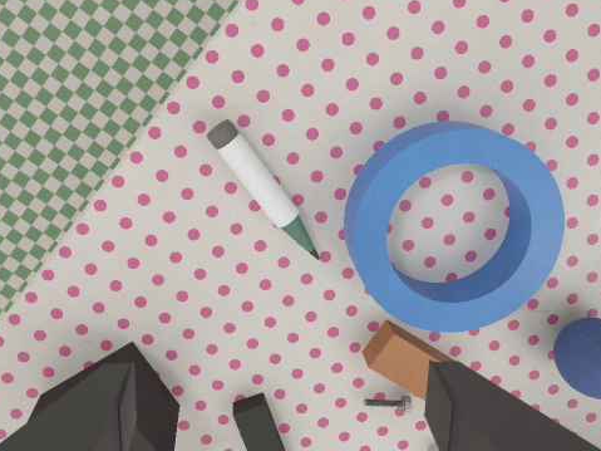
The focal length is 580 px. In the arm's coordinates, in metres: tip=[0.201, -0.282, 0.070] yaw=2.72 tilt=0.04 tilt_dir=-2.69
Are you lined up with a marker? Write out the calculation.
Marker: at (260, 182)
Going straight down, the gripper lands at: (253, 195)
Error right in the image ≈ 0.003 m
Error up in the image ≈ 0.008 m
Image right, in the arm's axes = (cos(yaw), sin(yaw)) = (cos(2.72), sin(2.72)) = (-0.912, 0.409)
Image up, in the arm's axes = (-sin(yaw), cos(yaw)) = (-0.409, -0.912)
Move = error right * image right + error up * image up = 0.003 * (-0.912, 0.409) + 0.008 * (-0.409, -0.912) = (-0.006, -0.006) m
Target = tip + move = (0.201, -0.282) + (-0.006, -0.006) = (0.195, -0.288) m
Distance to move = sqrt((-0.006)^2 + (-0.006)^2) = 0.008 m
Lined up (within 0.02 m)? 0.008 < 0.02, so yes
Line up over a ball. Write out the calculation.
Ball: at (597, 358)
Going straight down, the gripper lands at: (253, 195)
Error right in the image ≈ 0.180 m
Error up in the image ≈ -0.081 m
Image right, in the arm's axes = (cos(yaw), sin(yaw)) = (cos(2.72), sin(2.72)) = (-0.912, 0.409)
Image up, in the arm's axes = (-sin(yaw), cos(yaw)) = (-0.409, -0.912)
Move = error right * image right + error up * image up = 0.180 * (-0.912, 0.409) + (-0.081) * (-0.409, -0.912) = (-0.131, 0.147) m
Target = tip + move = (0.201, -0.282) + (-0.131, 0.147) = (0.070, -0.135) m
Distance to move = sqrt((-0.131)^2 + 0.147^2) = 0.197 m
Lined up before the move (within 0.02 m)? 0.197 >= 0.02, so no
